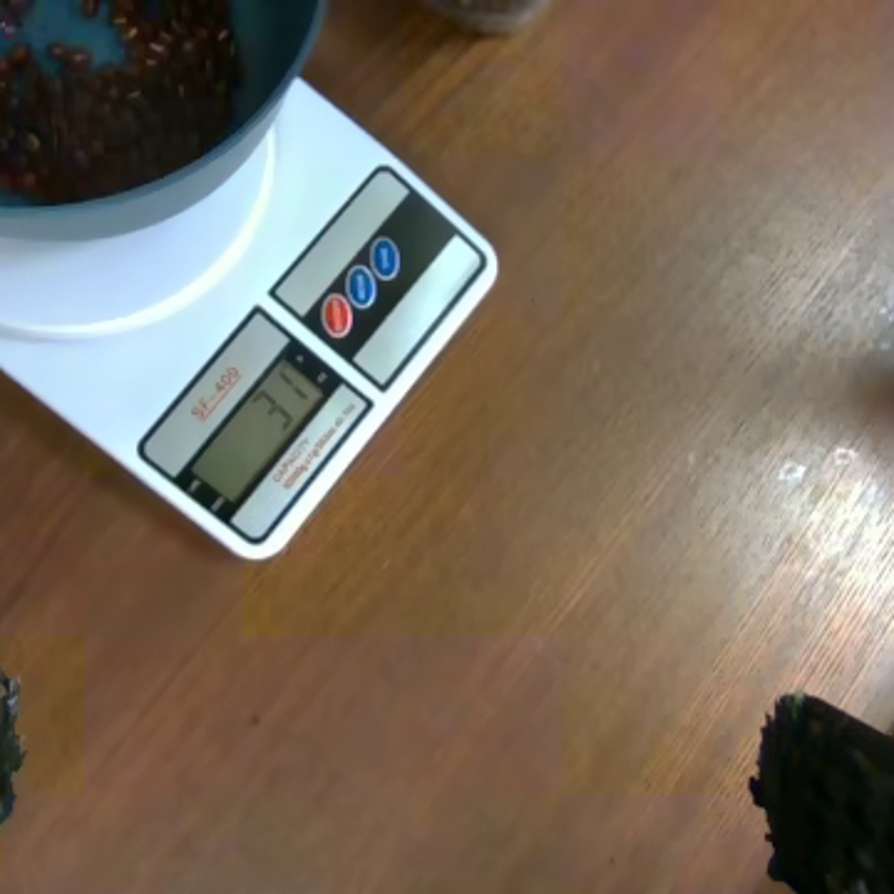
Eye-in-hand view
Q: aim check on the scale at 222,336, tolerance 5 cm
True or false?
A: false
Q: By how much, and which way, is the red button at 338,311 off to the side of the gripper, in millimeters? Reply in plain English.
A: The side offset from the fingertips to the red button at 338,311 works out to 24 mm left.
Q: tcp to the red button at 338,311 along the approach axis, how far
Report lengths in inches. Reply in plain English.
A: For the fingertips to be even with the red button at 338,311, the arm must advance 8.7 in.
